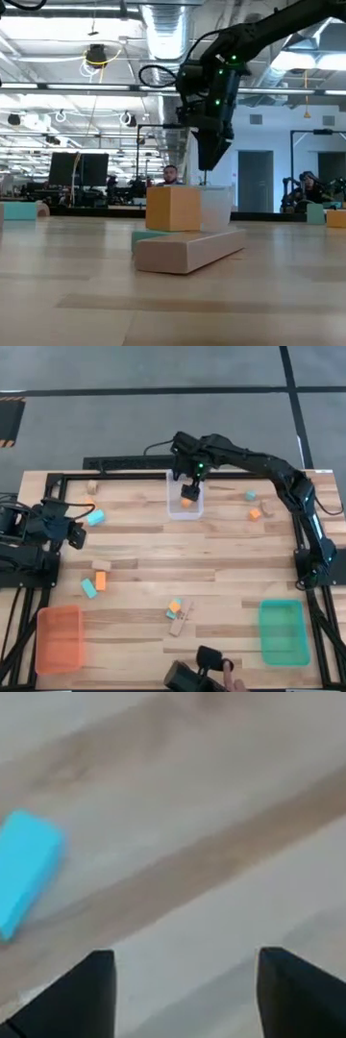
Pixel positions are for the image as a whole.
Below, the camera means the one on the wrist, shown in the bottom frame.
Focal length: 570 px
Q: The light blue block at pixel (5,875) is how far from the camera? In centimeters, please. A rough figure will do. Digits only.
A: 28
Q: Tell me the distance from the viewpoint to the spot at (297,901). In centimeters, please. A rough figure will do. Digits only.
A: 34
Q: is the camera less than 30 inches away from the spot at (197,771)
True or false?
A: true
